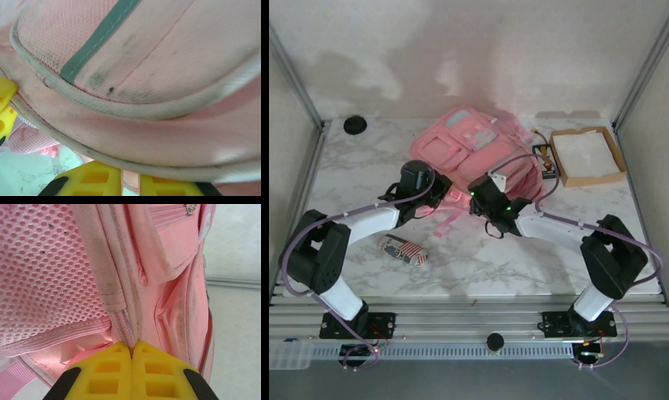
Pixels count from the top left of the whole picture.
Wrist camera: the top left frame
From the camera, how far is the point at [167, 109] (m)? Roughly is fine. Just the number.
0.07

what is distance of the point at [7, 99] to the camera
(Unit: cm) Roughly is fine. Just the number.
11

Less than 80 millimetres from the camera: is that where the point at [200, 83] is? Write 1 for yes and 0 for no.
1

